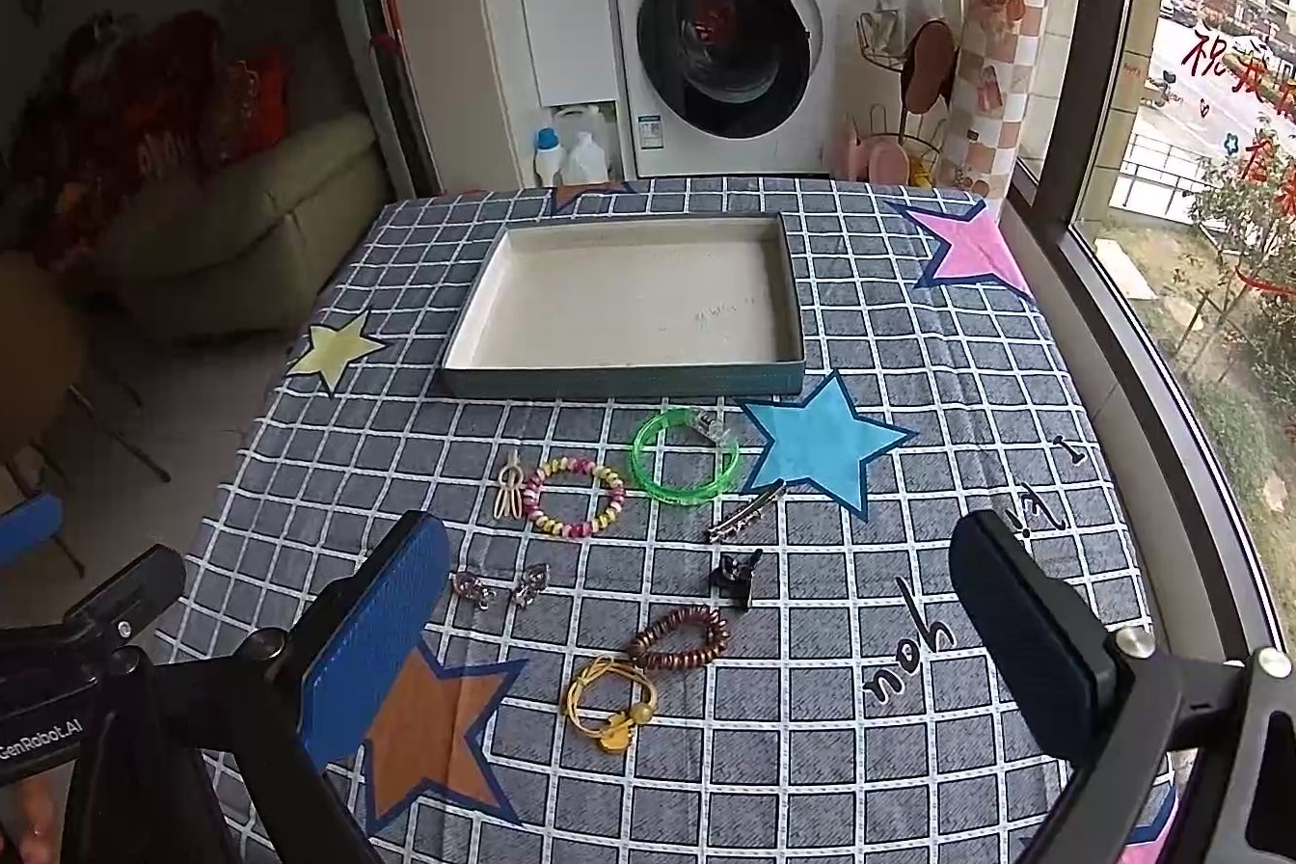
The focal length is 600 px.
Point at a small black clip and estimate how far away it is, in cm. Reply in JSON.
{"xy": [731, 575], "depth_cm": 33.8}
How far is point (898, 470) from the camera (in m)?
0.399
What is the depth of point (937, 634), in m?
0.311
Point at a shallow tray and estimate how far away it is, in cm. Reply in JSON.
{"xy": [592, 305], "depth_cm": 53.9}
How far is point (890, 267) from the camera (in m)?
0.562
